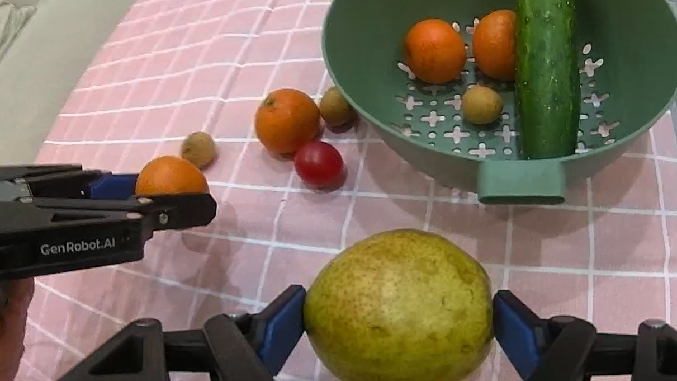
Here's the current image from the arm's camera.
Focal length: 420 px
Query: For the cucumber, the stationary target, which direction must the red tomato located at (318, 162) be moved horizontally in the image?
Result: right
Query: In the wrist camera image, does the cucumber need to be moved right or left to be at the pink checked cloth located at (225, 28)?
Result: left
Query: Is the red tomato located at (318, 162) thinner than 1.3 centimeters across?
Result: no
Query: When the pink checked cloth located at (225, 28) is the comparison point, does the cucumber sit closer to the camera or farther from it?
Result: closer
